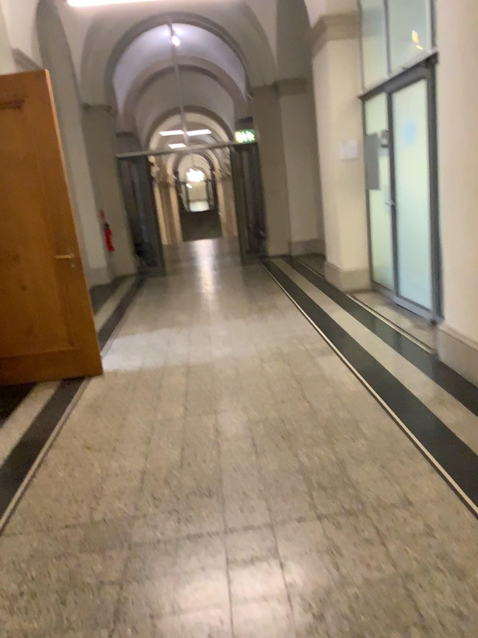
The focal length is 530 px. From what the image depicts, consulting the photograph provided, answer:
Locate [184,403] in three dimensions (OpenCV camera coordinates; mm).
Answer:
(-381, 592, 3623)

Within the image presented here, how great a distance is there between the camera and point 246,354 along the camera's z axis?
4.51 meters

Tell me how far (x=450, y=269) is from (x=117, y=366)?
9.15 ft

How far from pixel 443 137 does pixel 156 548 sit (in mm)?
2848

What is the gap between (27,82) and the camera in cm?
393

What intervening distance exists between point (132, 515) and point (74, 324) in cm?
225

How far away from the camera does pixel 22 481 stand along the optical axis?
9.25 feet

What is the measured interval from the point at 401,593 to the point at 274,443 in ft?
3.94

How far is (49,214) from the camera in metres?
4.11

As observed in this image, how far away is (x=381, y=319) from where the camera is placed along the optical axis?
16.4 feet

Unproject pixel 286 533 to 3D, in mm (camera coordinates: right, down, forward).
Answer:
(189, 880, 2156)

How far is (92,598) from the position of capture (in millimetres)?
1933

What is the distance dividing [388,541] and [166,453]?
1327 mm

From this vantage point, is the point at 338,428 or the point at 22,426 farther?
the point at 22,426

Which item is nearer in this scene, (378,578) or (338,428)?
(378,578)

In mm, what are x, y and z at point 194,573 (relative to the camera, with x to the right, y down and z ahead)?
(-173, 965, 1997)

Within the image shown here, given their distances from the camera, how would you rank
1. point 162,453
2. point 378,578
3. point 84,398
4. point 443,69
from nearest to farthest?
point 378,578 → point 162,453 → point 443,69 → point 84,398

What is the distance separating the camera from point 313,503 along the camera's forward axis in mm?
2332

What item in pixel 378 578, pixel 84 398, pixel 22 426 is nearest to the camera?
pixel 378 578

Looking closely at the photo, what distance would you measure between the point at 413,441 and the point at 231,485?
0.99 meters

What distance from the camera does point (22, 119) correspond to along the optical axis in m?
3.95

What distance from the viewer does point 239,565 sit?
6.59 ft
